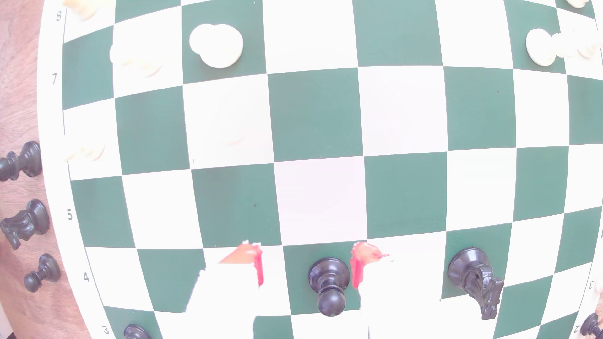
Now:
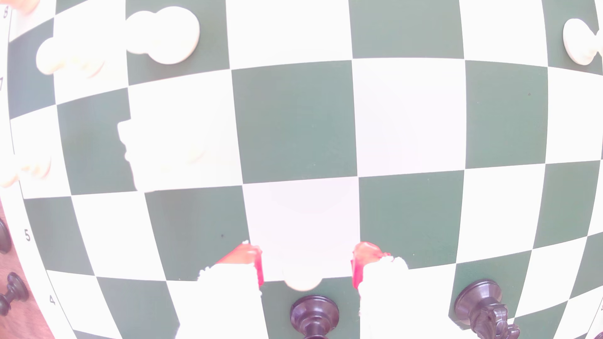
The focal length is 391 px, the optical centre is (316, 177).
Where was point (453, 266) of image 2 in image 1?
[444, 233]
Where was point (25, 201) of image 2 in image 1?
[72, 182]
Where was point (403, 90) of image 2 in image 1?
[396, 89]
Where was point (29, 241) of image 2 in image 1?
[70, 220]
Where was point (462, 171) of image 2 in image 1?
[445, 153]
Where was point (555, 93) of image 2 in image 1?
[520, 90]
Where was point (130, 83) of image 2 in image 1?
[185, 82]
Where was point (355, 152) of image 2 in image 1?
[361, 137]
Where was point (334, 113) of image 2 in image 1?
[344, 107]
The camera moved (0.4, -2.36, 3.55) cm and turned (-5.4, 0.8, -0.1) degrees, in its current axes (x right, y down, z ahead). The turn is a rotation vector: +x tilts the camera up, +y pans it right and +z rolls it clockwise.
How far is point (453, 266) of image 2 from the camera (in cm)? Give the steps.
Same point in image 1: (444, 233)
Lens distortion: too large to triangulate
Depth ≈ 13.7 cm
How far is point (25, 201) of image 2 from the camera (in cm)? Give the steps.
Same point in image 1: (72, 182)
Lens distortion: too large to triangulate
Depth ≈ 12.6 cm
